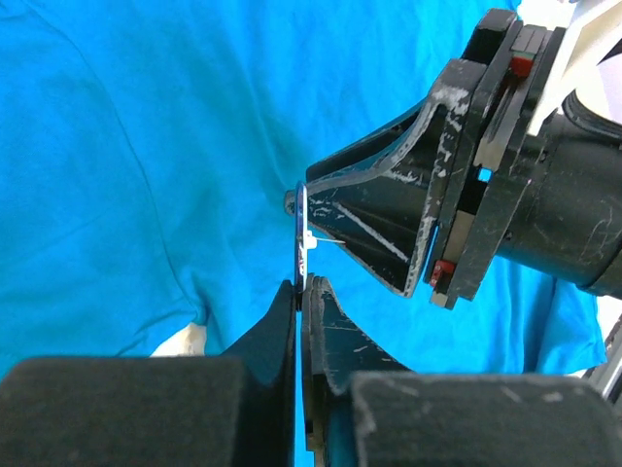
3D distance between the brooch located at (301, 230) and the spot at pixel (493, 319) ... 28.1 centimetres
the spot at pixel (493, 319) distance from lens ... 34.9 centimetres
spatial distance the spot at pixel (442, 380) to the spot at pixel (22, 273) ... 17.8 centimetres
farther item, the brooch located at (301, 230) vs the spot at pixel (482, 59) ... the spot at pixel (482, 59)
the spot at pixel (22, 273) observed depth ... 16.1 centimetres
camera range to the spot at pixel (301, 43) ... 25.7 centimetres
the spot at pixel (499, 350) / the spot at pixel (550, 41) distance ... 27.7 centimetres
